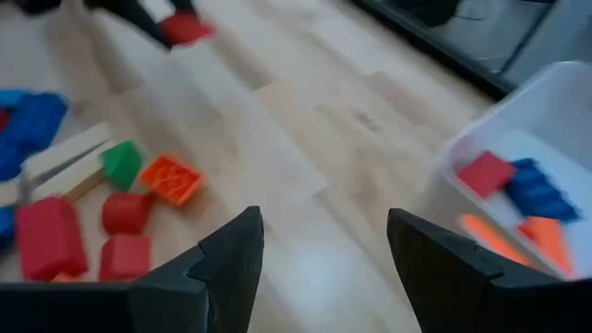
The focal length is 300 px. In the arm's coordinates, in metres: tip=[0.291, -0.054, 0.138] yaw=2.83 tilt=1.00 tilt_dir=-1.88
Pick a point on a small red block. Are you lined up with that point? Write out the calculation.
Small red block: at (486, 175)
Spot straight below the gripper: (315, 307)
Gap right in the image ≈ 0.149 m
Gap up in the image ≈ 0.099 m
Image right, in the arm's axes = (cos(yaw), sin(yaw)) = (cos(2.83), sin(2.83)) = (-0.952, 0.307)
Image up, in the arm's axes = (-sin(yaw), cos(yaw)) = (-0.307, -0.952)
Move = gap right · image right + gap up · image up = 0.149 · (-0.952, 0.307) + 0.099 · (-0.307, -0.952) = (-0.172, -0.049) m
New position = tip + move = (0.291, -0.054) + (-0.172, -0.049) = (0.119, -0.103) m
Length of the move = √((-0.172)² + (-0.049)²) = 0.179 m
Lined up (within 0.02 m)? 0.179 ≥ 0.02, so no
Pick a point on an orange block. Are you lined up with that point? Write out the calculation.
Orange block: at (169, 177)
Spot straight below the gripper: (315, 307)
Gap right in the image ≈ -0.124 m
Gap up in the image ≈ 0.099 m
Image right, in the arm's axes = (cos(yaw), sin(yaw)) = (cos(2.83), sin(2.83)) = (-0.952, 0.307)
Image up, in the arm's axes = (-sin(yaw), cos(yaw)) = (-0.307, -0.952)
Move = gap right · image right + gap up · image up = -0.124 · (-0.952, 0.307) + 0.099 · (-0.307, -0.952) = (0.088, -0.132) m
New position = tip + move = (0.291, -0.054) + (0.088, -0.132) = (0.379, -0.186) m
Length of the move = √(0.088² + (-0.132)²) = 0.159 m
Lined up (within 0.02 m)? 0.159 ≥ 0.02, so no
